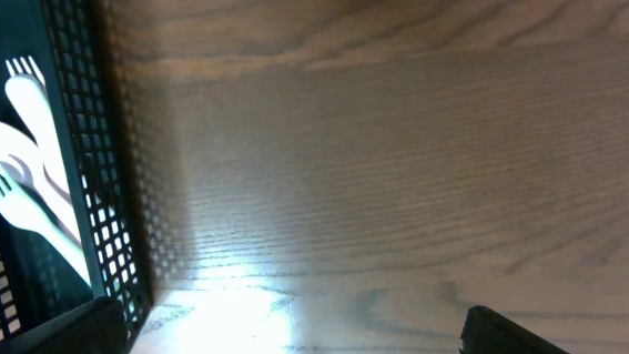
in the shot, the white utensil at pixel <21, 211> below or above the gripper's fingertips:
above
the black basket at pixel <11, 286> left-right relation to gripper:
left
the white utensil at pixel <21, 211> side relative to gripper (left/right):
left
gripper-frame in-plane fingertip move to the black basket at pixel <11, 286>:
left: 8.8 in and down: 4.4 in
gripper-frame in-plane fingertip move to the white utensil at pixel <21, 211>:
left: 7.8 in and down: 1.8 in
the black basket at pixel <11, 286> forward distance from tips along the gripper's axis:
6.1 in
